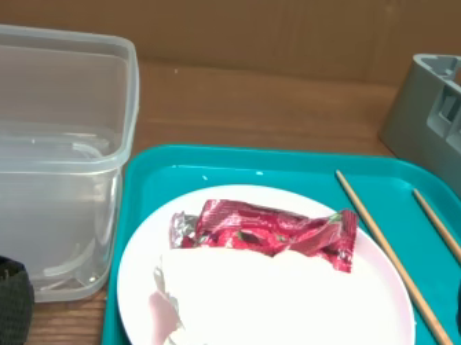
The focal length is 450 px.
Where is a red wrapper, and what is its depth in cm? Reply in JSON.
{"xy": [236, 224], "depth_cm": 30.3}
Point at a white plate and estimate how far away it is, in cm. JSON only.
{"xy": [146, 311], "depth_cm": 25.9}
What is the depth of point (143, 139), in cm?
43.8
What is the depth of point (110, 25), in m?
0.578
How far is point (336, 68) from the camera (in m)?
0.653
